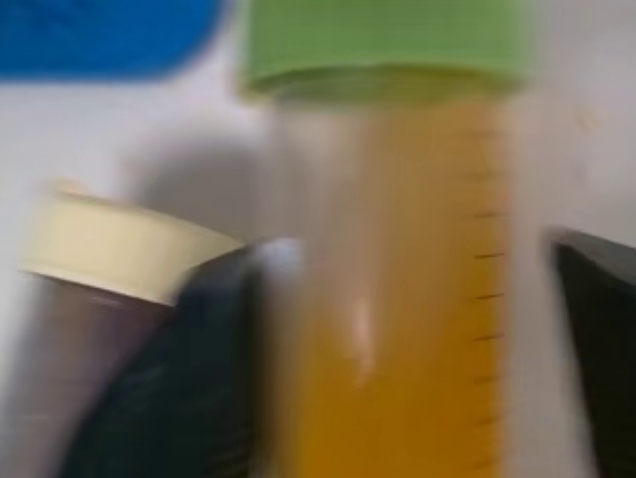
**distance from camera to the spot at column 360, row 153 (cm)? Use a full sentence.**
In this image, the depth of the spot at column 360, row 153 is roughly 8.9 cm.

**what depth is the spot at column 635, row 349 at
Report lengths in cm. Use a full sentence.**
Measured from the camera, the spot at column 635, row 349 is 7.7 cm away.

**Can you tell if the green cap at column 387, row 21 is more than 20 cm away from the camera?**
no

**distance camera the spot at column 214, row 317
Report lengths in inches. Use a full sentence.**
Looking through the camera, the spot at column 214, row 317 is about 3.3 in away.

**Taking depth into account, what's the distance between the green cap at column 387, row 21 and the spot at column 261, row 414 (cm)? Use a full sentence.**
The distance separating the green cap at column 387, row 21 and the spot at column 261, row 414 is roughly 4.7 cm.

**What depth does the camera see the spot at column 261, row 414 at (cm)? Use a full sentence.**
In this image, the depth of the spot at column 261, row 414 is roughly 8.9 cm.

